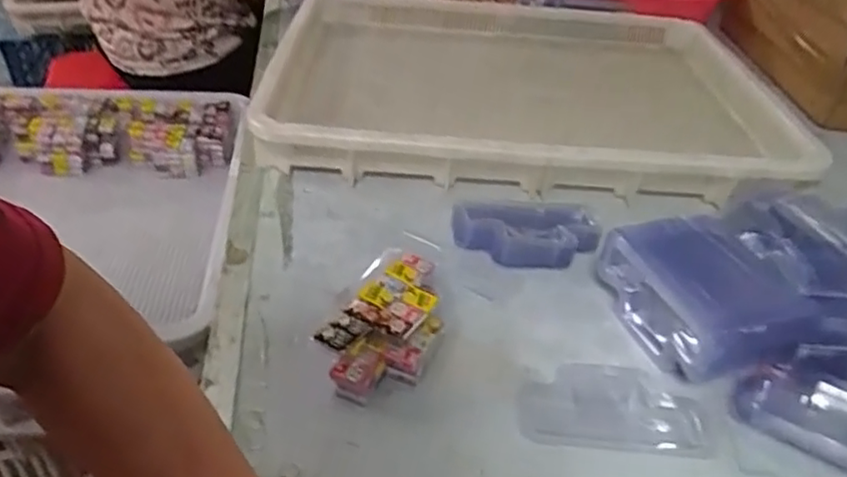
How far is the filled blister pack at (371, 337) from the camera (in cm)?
48.3
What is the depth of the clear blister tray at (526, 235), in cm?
61.4
